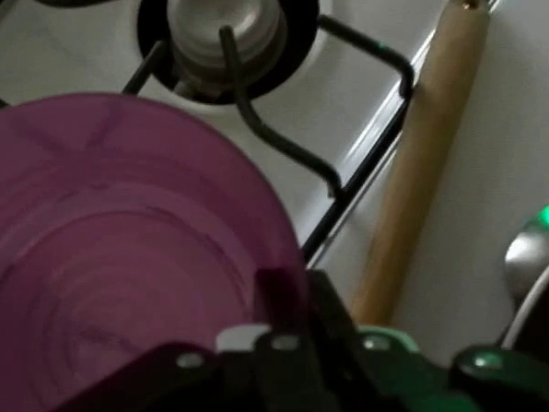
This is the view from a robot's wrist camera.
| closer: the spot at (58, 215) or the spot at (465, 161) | the spot at (58, 215) |
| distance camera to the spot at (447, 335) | 31.1 cm |
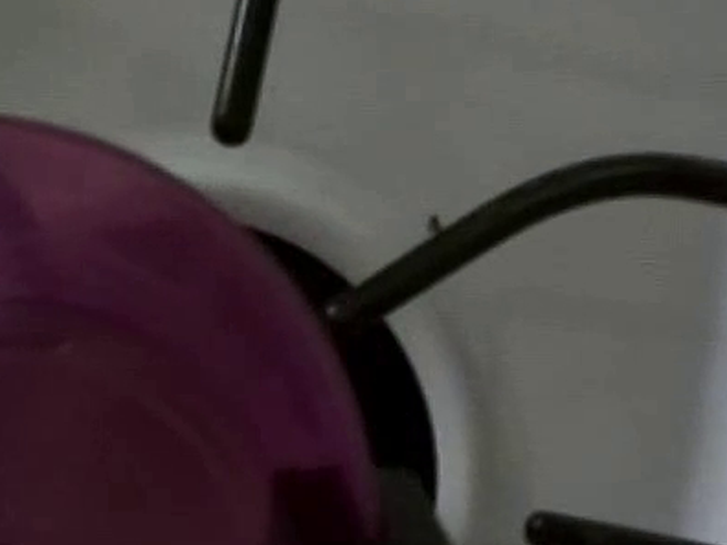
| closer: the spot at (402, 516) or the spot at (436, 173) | the spot at (402, 516) |
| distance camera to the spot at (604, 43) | 28.2 cm |
